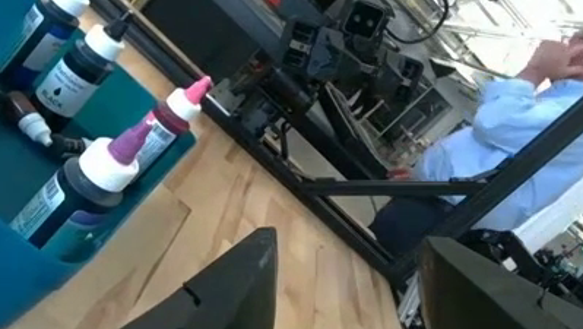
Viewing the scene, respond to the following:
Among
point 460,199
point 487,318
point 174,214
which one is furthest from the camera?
point 460,199

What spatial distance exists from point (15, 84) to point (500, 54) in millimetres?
3752

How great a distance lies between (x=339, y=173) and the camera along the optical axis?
0.903 metres

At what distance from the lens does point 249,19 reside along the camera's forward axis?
894 millimetres

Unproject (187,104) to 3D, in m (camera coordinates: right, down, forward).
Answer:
(-0.054, -0.031, 0.252)

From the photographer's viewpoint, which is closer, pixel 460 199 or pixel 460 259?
pixel 460 259

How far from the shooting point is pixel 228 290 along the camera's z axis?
74mm

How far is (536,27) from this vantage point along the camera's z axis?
3.453 metres

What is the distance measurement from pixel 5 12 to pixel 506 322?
1.331 ft

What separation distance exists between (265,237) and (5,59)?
1.177 ft

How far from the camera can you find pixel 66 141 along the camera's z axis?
35.9 centimetres

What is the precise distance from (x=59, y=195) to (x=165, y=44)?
515 millimetres

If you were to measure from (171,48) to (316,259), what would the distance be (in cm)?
37.7

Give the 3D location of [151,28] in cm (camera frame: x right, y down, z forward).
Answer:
(-21.2, -20.6, 72.5)

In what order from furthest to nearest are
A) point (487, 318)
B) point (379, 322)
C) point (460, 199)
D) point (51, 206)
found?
point (460, 199) → point (379, 322) → point (51, 206) → point (487, 318)

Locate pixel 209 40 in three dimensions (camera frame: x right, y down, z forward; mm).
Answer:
(-188, -287, 1102)

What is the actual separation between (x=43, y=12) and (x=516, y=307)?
38.9 cm

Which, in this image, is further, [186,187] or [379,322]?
[379,322]

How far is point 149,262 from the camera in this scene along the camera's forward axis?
36.4 centimetres

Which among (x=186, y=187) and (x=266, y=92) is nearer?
(x=186, y=187)

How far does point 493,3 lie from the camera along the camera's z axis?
3500mm

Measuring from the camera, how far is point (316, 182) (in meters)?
0.738

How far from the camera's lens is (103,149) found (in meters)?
0.237
